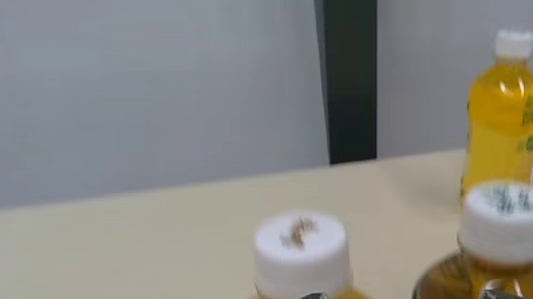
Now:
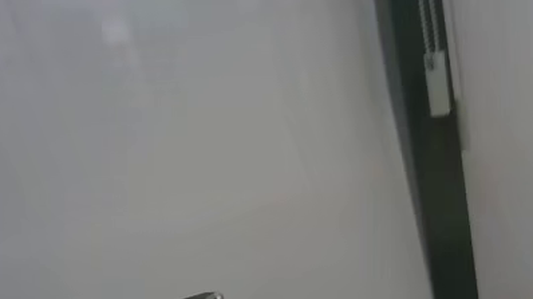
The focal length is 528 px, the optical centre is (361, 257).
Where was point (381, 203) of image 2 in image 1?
[282, 27]
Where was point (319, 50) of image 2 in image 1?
out of view
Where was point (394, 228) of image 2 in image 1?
[294, 61]
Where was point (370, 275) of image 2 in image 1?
[263, 111]
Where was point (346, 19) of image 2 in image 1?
out of view
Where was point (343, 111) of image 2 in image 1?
out of view
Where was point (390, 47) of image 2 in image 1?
out of view
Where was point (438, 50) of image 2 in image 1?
out of view
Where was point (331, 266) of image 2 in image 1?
[219, 93]
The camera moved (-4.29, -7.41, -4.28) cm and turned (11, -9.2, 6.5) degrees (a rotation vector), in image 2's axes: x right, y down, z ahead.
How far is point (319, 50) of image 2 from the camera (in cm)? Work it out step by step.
Same point in image 1: out of view, so can't triangulate
Depth by eye ≈ 67.2 cm
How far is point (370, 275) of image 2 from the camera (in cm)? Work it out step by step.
Same point in image 1: (263, 111)
Lens distortion: small
Without the rotation = (263, 111) rotated by (-11, 9.2, -6.5) degrees = (341, 224)
Shift in y = 224 − 275 = -51 px
Pixels from centre = 224 − 257 = -33 px
Depth = (focal length × move down − pixels from centre × move ahead) / shift = (528 × (-7.41) − (-33) × (-4.28)) / (-51) = (-3912.48 − 141.24) / (-51) = -4053.72 / (-51) = 79.5 cm
